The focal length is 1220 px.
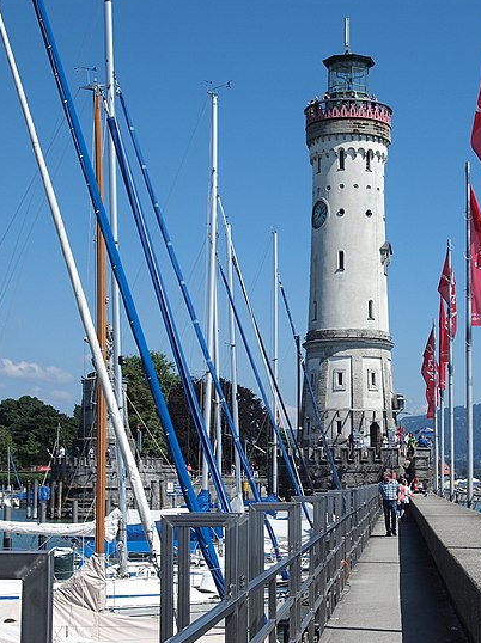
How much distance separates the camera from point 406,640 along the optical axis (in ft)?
46.1

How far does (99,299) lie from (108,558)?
20.5ft

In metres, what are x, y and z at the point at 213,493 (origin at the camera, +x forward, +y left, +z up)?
(59.42, 1.32, -8.40)

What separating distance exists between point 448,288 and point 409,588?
3239cm

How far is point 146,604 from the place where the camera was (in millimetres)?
22103

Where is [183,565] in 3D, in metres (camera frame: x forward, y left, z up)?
(6.56, 0.31, -1.32)

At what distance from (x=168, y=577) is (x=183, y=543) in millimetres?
242

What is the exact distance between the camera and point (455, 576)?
14323 millimetres

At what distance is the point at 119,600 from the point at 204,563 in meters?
4.54

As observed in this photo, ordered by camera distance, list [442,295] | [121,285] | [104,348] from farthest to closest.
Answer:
[442,295], [104,348], [121,285]

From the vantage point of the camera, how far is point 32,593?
3632mm

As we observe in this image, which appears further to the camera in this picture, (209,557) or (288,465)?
(288,465)

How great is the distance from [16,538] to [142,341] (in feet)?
147

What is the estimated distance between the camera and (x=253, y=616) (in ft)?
29.8

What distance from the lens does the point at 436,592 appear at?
19254mm

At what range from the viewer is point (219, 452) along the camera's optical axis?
157ft

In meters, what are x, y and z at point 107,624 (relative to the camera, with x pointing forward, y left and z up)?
(17.92, 1.97, -4.47)

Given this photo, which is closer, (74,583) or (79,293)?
(74,583)

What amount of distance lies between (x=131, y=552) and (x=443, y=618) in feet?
62.2

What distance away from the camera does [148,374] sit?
24381 mm

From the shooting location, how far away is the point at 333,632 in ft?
48.7

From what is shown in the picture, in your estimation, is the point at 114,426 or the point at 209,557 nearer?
the point at 209,557

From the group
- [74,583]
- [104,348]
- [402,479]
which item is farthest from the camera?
[402,479]
